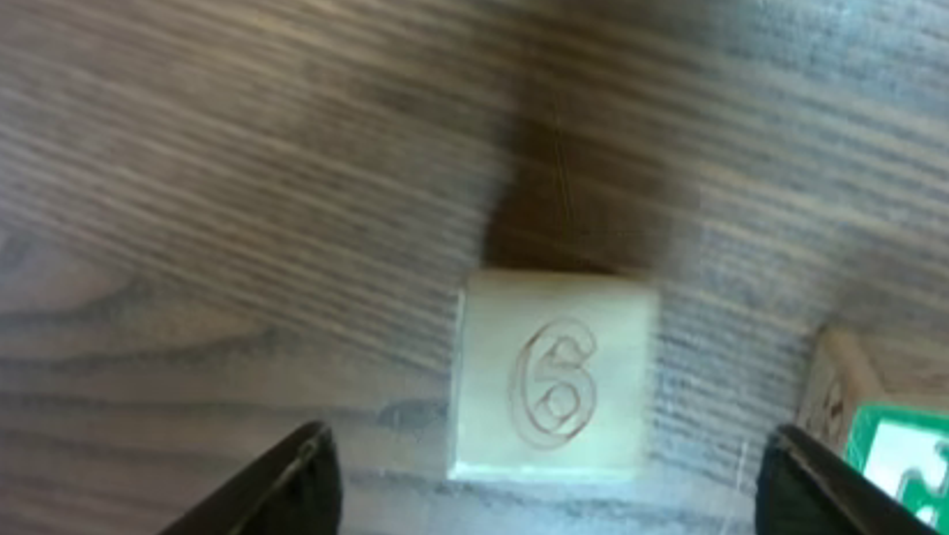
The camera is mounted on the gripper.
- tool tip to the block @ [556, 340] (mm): 28
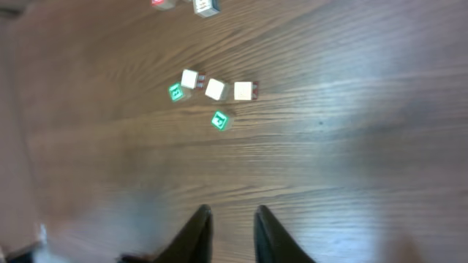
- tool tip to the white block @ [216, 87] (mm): 342
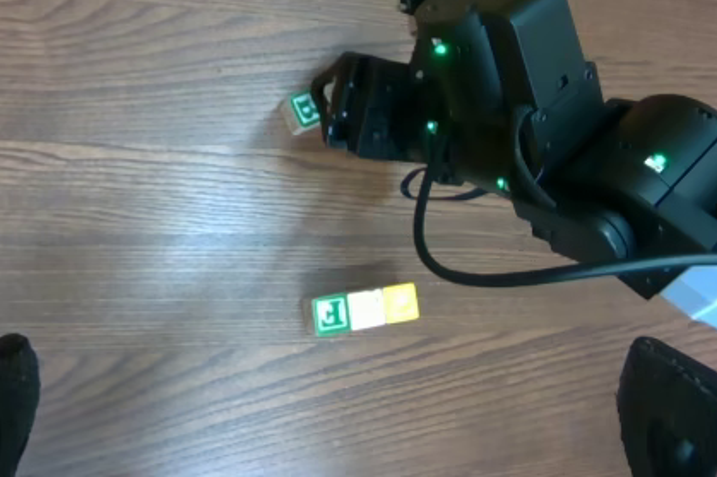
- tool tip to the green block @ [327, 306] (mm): 356
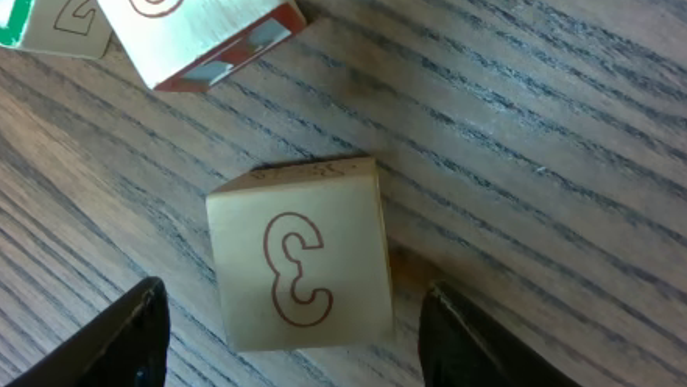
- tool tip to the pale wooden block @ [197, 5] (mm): 58
